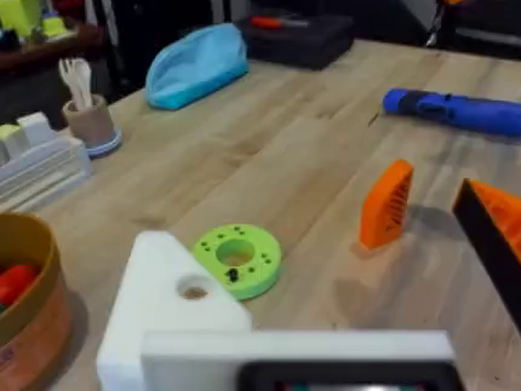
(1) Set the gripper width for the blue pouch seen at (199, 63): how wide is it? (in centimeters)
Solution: Looks like 9.7 centimetres.
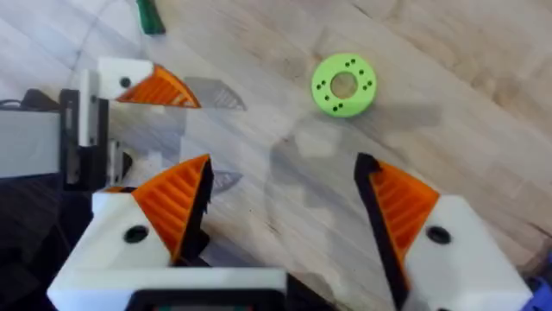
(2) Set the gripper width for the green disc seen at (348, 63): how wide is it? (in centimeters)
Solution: Looks like 8.7 centimetres.
